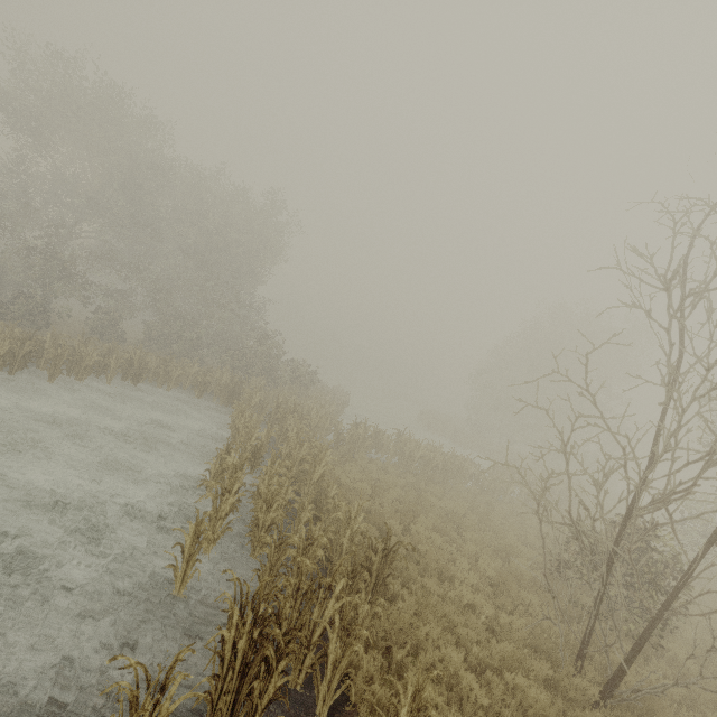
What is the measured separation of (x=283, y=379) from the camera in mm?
25844

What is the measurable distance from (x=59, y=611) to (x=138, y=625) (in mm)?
1128

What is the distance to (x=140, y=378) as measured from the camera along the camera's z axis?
1811 cm

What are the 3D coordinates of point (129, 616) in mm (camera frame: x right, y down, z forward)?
(-3572, 4026, 5590)

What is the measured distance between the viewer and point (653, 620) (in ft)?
22.2

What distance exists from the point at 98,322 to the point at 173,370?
10158mm

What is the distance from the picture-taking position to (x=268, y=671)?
15.2ft

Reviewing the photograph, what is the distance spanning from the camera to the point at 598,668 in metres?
7.63

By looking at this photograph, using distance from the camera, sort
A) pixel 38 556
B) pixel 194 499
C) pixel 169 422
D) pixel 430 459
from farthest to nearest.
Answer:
1. pixel 430 459
2. pixel 169 422
3. pixel 194 499
4. pixel 38 556

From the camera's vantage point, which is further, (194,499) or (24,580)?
(194,499)

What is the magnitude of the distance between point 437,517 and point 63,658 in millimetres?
10215

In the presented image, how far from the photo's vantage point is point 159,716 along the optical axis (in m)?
3.45

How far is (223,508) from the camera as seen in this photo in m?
7.32

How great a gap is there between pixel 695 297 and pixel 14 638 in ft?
42.6

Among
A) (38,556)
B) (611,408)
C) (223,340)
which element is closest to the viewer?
(38,556)

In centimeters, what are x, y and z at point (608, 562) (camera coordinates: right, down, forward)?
(505, 412, 723)

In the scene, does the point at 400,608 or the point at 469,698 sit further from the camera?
the point at 400,608

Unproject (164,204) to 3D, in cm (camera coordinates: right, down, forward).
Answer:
(-1466, -1162, 2705)

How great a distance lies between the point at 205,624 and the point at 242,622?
2.03m

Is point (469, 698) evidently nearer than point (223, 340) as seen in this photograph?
Yes

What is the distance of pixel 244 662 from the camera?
4.34 meters

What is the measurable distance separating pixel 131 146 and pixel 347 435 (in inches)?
1014
